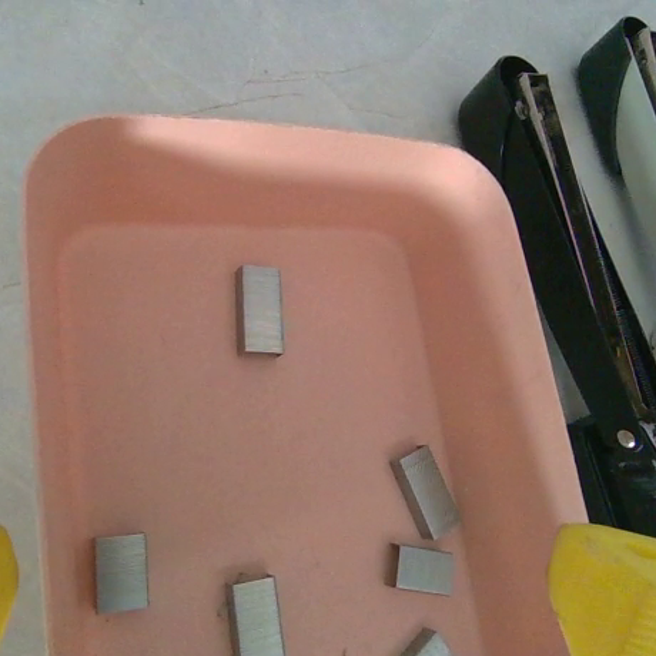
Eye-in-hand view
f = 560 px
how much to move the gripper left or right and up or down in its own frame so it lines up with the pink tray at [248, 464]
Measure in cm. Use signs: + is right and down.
-0.9, 2.9
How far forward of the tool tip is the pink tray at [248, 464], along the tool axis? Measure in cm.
6.1
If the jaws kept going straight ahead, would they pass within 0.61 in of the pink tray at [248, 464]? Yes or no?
no
